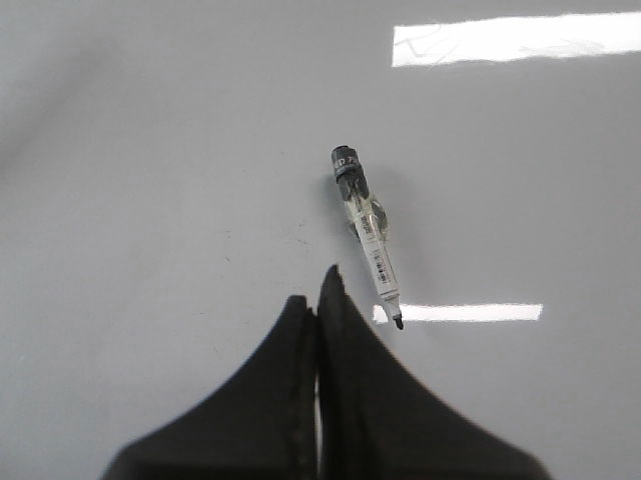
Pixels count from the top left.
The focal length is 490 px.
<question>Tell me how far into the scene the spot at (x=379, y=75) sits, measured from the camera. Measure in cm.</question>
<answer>40.1</answer>
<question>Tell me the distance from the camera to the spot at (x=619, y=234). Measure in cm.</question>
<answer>36.3</answer>
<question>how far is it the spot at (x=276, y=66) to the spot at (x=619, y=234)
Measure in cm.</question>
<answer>29.3</answer>
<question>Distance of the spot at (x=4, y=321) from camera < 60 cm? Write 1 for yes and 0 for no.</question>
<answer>1</answer>
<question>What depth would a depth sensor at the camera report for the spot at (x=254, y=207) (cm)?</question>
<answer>38.0</answer>
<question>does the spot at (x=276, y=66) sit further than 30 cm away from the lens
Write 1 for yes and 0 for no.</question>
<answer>1</answer>
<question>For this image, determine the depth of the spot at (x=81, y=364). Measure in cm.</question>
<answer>35.6</answer>
